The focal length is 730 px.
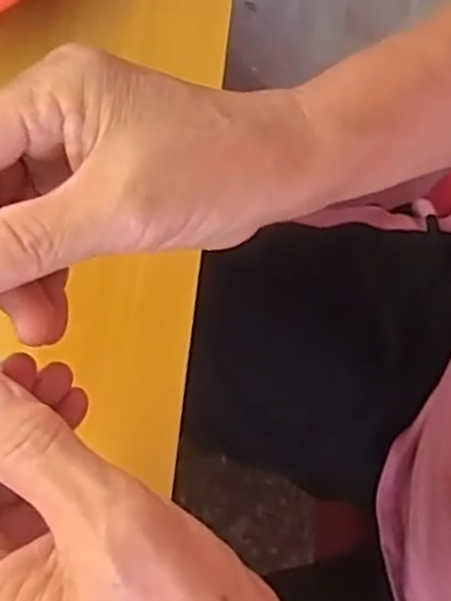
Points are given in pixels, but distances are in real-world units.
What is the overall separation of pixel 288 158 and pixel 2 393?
0.112 meters

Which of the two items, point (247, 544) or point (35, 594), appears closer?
point (35, 594)

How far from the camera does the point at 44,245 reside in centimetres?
20.8

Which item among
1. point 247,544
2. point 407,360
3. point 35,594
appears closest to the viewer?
point 35,594

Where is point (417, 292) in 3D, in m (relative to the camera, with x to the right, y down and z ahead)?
(0.102, -0.006, 0.413)

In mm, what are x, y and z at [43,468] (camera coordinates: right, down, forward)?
(-49, 44, 197)

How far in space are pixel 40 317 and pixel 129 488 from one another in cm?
6.1

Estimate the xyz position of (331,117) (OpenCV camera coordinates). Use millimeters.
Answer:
(35, -61, 240)

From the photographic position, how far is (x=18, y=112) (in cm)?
21.0

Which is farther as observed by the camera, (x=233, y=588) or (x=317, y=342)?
(x=317, y=342)

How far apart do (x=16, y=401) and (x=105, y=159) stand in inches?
2.95

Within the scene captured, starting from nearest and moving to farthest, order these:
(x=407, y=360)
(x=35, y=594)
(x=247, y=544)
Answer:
(x=35, y=594) < (x=407, y=360) < (x=247, y=544)

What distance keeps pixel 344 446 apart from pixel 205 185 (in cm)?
26.1

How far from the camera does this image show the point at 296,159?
0.230m

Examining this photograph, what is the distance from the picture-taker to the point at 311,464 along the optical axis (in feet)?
1.476

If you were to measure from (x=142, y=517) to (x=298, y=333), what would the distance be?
9.48 inches

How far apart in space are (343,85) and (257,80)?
0.293 meters

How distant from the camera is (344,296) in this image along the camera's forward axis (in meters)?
0.415

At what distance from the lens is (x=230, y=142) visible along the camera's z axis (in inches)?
8.72

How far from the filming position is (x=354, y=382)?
42.9 cm

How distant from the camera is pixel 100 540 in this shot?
190 millimetres

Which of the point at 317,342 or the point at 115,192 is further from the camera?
the point at 317,342

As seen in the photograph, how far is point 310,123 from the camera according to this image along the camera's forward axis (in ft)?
0.774
